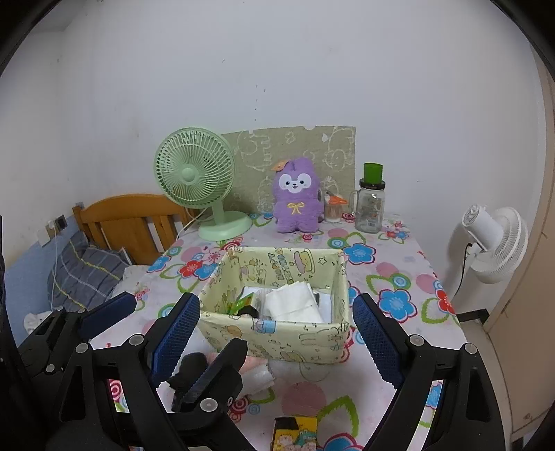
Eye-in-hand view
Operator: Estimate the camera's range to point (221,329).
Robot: Its depth is about 24.8 centimetres.
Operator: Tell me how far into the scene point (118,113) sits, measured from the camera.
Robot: Estimated at 59.4 centimetres.
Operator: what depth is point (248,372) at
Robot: Roughly 23.8 centimetres from the viewpoint.
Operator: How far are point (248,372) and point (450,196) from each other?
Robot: The distance is about 81.2 centimetres.
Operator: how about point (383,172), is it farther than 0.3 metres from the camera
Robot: Yes.
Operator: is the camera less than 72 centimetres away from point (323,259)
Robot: Yes.
